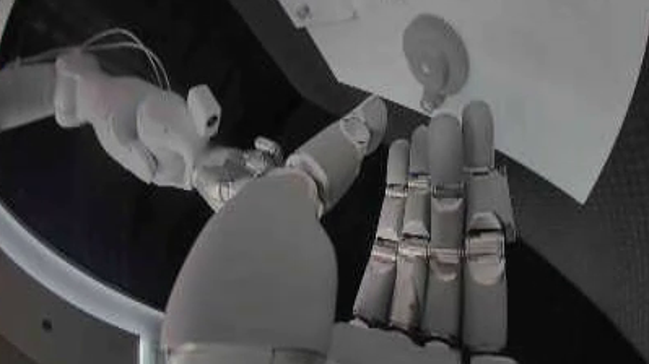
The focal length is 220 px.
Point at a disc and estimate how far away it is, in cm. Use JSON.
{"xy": [436, 54], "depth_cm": 14.2}
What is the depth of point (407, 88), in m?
0.23
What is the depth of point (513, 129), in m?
0.15
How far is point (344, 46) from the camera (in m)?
0.27
